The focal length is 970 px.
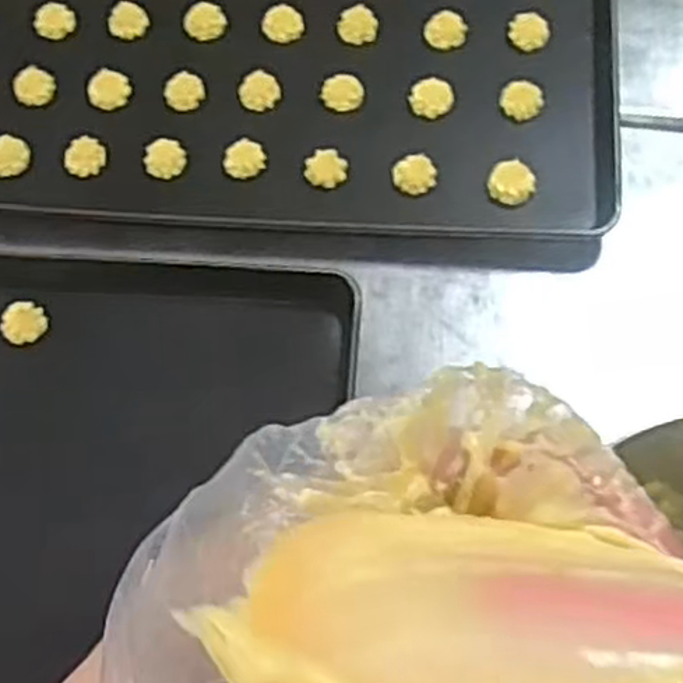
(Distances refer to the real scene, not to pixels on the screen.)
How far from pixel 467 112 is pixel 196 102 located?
0.224 metres

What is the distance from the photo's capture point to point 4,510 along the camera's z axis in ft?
2.274

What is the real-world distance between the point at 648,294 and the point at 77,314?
429mm

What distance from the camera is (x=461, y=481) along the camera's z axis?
0.221 meters

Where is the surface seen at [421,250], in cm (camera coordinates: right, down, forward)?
(6.1, -6.9, 74.5)

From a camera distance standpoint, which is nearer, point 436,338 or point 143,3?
point 436,338

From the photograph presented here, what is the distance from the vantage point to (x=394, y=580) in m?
0.193

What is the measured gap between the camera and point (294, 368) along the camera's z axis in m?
0.696

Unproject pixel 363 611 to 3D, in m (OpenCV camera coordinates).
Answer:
(0.004, 0.051, 0.184)

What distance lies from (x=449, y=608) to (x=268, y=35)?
2.387 ft

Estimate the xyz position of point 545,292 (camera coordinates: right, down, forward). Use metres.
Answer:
(0.153, -0.036, 0.727)

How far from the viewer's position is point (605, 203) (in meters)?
0.738

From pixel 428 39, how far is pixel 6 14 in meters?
0.372

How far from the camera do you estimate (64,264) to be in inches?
29.75

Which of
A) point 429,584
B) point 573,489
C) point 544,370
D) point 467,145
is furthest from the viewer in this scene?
point 467,145

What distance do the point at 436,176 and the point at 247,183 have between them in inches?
5.86

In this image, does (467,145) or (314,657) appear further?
(467,145)

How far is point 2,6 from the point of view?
0.870m

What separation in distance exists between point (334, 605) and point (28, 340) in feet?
1.933

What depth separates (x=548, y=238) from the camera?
0.741 m

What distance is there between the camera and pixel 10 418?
71.3 cm

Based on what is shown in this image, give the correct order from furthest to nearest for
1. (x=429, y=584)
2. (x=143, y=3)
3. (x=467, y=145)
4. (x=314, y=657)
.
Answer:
(x=143, y=3) > (x=467, y=145) > (x=429, y=584) > (x=314, y=657)

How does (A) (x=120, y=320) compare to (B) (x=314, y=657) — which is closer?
(B) (x=314, y=657)
